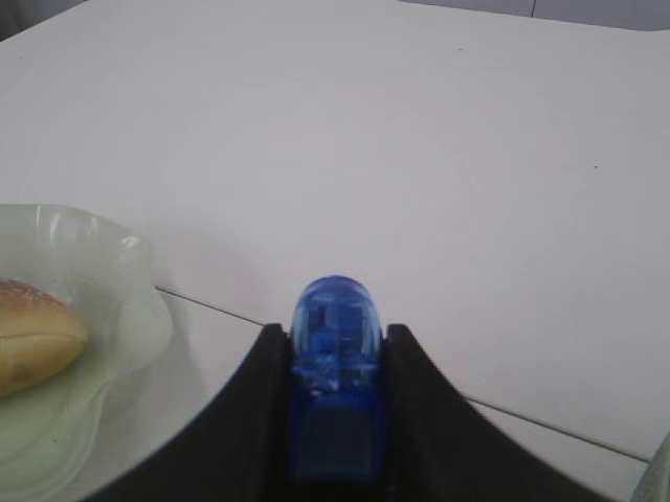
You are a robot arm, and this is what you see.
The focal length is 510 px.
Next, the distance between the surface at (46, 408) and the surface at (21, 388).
1.8 centimeters
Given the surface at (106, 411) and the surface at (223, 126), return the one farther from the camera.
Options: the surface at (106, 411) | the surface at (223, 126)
the surface at (223, 126)
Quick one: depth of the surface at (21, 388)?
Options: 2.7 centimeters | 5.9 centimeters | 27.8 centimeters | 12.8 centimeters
27.8 centimeters
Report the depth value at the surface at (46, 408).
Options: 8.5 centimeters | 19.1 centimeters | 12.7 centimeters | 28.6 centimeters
28.6 centimeters
